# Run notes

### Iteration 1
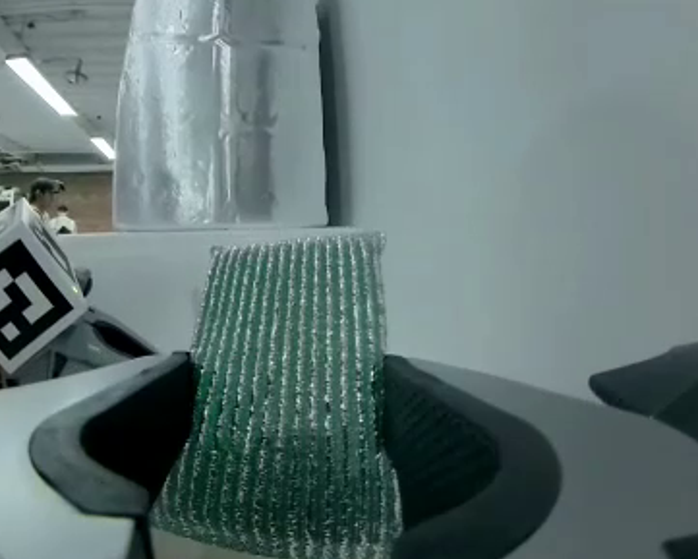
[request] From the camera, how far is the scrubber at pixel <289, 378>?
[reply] 9.8cm
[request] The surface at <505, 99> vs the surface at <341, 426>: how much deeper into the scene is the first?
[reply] 17.1cm
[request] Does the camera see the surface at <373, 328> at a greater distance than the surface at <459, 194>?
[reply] Nope

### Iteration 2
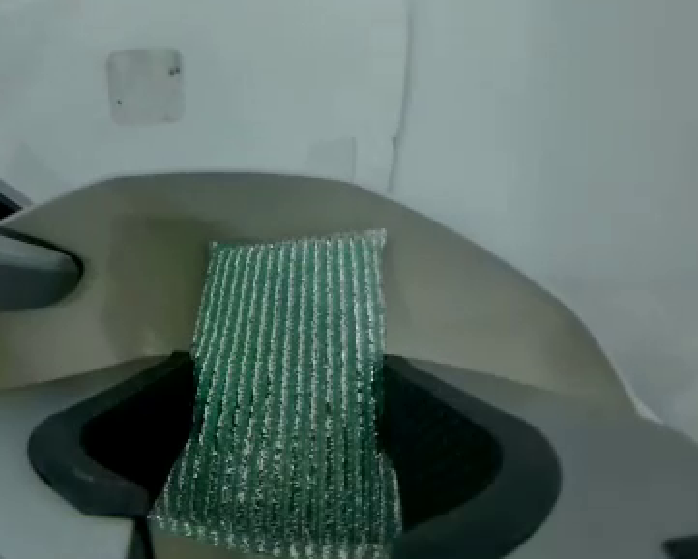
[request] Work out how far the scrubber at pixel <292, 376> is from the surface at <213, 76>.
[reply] 21.3cm
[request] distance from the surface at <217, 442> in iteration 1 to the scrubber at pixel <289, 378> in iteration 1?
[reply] 3.1cm
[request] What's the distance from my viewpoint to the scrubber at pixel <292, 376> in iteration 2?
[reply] 10.0cm
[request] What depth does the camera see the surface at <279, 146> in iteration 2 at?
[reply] 23.3cm
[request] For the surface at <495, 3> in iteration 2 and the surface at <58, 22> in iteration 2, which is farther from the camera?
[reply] The surface at <495, 3> in iteration 2
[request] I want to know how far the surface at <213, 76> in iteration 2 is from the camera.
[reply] 16.8cm
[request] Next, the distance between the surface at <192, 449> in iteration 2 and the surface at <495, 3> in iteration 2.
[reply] 33.5cm
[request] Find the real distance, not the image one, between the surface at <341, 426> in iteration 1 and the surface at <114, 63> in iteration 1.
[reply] 320.9cm
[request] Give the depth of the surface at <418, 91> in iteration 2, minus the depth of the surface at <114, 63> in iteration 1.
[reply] -133.9cm
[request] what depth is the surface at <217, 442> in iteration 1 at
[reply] 8.6cm
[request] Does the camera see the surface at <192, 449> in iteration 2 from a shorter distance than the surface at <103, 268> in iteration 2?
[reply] Yep
